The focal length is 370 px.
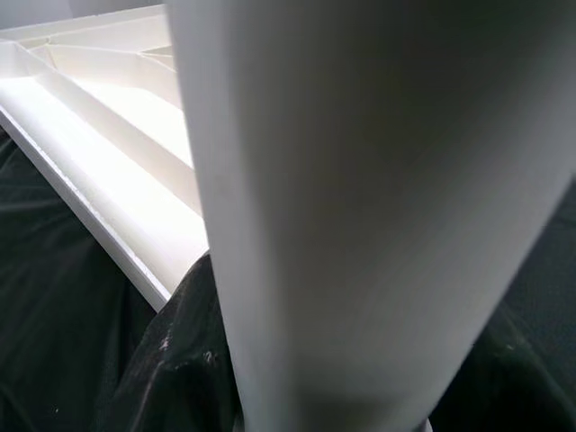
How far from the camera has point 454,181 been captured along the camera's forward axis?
0.052m

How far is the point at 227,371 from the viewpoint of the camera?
60mm

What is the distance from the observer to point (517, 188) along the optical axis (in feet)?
0.198

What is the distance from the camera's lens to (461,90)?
0.045m

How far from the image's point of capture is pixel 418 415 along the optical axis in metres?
0.063

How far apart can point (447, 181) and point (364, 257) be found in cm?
1.6

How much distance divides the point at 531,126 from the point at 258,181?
0.133 feet

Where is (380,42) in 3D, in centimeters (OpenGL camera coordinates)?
(1.1, 1.9, -4.1)

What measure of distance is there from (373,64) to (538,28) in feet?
0.068

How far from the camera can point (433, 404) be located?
64 mm

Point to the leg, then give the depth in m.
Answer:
(360, 207), 0.051 m

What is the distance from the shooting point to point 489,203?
0.057 m

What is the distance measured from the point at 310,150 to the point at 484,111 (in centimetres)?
2.3

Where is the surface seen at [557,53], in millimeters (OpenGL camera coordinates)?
(35, 20, -47)

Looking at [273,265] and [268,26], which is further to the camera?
[273,265]

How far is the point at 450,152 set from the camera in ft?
0.162
